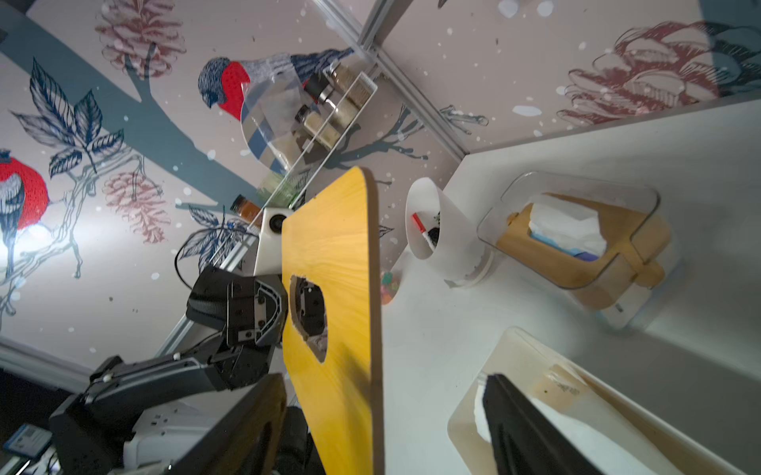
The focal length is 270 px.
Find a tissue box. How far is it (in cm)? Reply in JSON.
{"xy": [611, 284], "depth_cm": 25.1}
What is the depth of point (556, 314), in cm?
35.2
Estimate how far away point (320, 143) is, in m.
0.65
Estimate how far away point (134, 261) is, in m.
0.65
